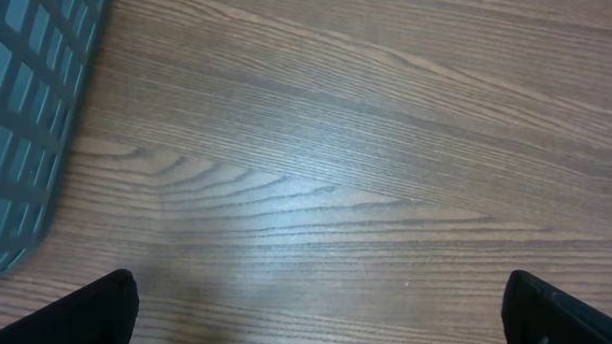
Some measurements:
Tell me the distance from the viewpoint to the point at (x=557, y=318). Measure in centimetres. Its depth is about 7.0 centimetres.
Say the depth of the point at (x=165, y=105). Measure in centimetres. 32.2 centimetres.
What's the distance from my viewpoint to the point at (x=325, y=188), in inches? I'd estimate 13.3 inches.
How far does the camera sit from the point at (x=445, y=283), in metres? It's roughly 0.345 metres from the lens.
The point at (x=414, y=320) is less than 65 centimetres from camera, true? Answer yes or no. Yes.
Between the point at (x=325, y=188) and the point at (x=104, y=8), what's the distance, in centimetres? Straight line: 25.5 centimetres.
